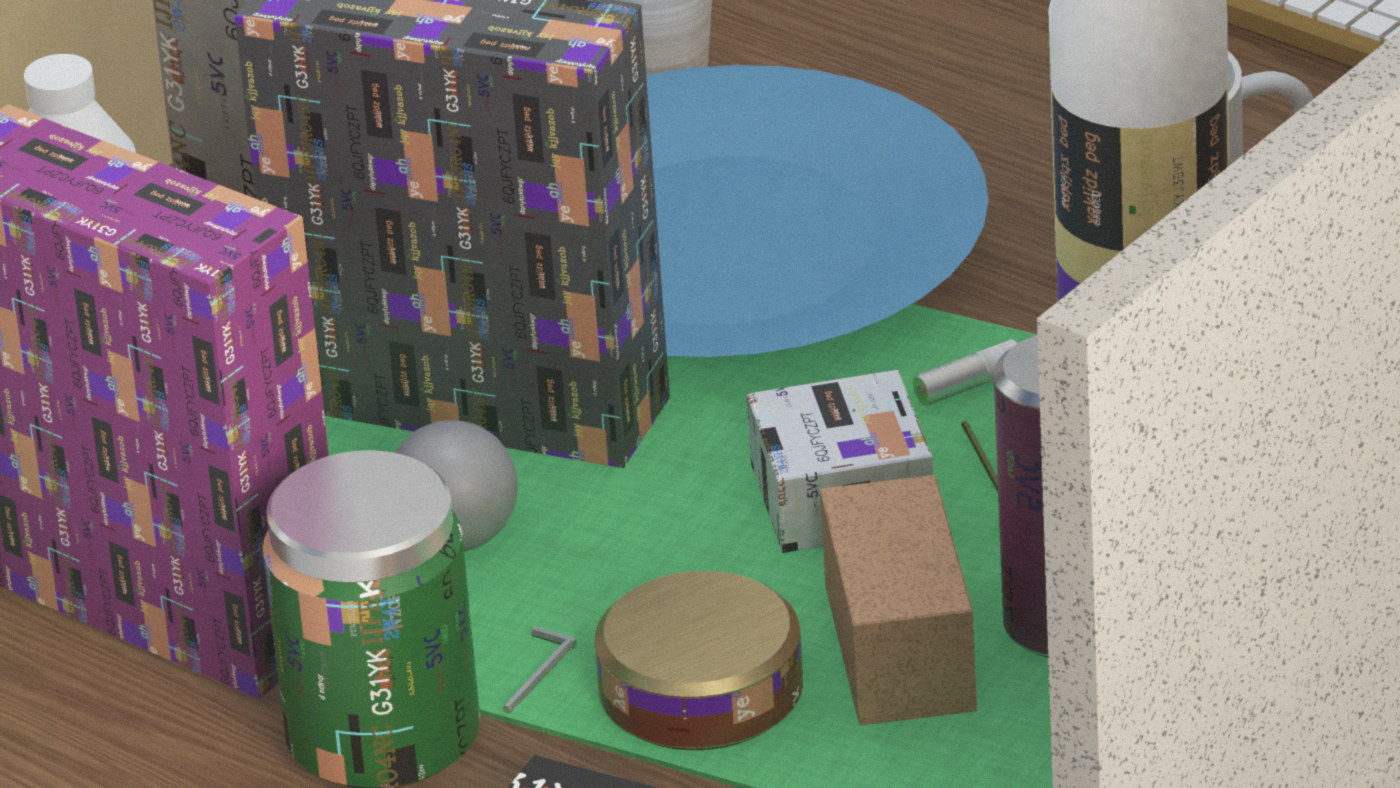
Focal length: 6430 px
[INFO] the surface at (x=299, y=163) depth: 278 centimetres
[INFO] distance camera to the surface at (x=1330, y=569): 228 centimetres
[INFO] estimated depth of the hex key at (x=545, y=668): 269 centimetres
[INFO] camera range to the can at (x=699, y=660): 263 centimetres
[INFO] the hex key at (x=545, y=668) → the surface at (x=554, y=447) length: 16 centimetres
[INFO] spatial distance the surface at (x=606, y=635) to the battery at (x=959, y=374): 26 centimetres
[INFO] the battery at (x=959, y=374) distance from lens: 283 centimetres
[INFO] the box at (x=898, y=600) distance from viewpoint: 263 centimetres
